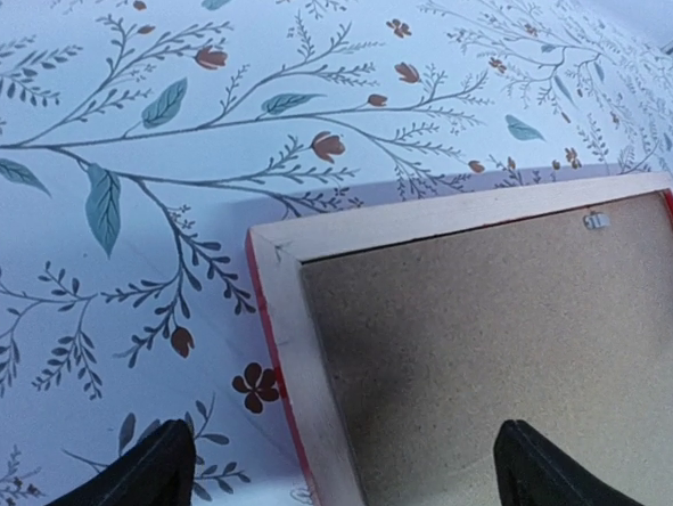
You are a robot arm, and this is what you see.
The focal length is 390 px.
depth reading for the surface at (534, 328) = 6 in
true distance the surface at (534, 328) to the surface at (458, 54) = 7 in
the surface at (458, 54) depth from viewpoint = 9 in
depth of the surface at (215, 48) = 7 in
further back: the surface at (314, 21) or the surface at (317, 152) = the surface at (314, 21)
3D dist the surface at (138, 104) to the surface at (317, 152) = 3 in
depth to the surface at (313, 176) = 6 in
